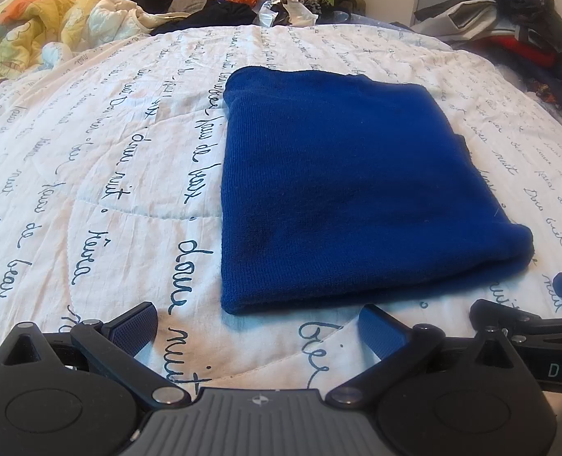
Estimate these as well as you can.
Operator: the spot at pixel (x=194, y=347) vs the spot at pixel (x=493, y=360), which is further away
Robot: It's the spot at pixel (x=194, y=347).
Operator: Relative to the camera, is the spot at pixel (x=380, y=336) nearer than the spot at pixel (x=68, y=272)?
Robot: Yep.
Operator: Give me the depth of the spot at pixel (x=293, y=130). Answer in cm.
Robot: It's roughly 21.1 cm from the lens.
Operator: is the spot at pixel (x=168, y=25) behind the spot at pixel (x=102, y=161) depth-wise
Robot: Yep.
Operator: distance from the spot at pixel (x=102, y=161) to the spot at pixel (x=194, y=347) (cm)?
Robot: Around 19.2 cm.
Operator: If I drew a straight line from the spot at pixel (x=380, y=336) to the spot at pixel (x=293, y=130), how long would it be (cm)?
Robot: Approximately 15.2 cm.
